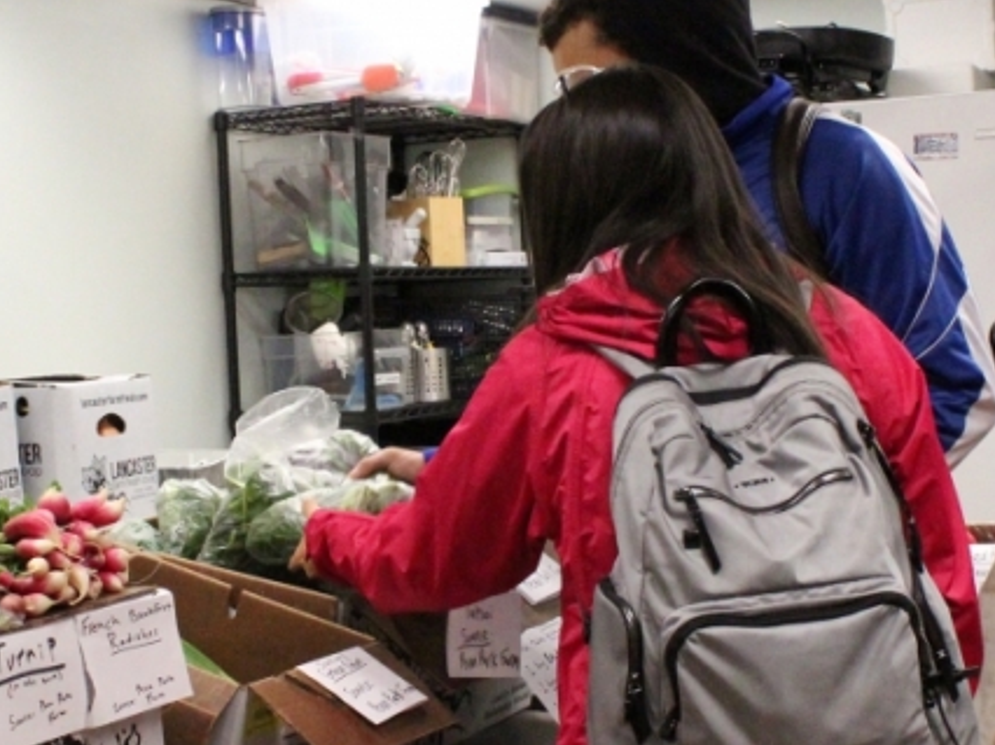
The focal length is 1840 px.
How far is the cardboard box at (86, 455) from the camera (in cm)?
356.2
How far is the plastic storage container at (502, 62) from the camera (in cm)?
564.5
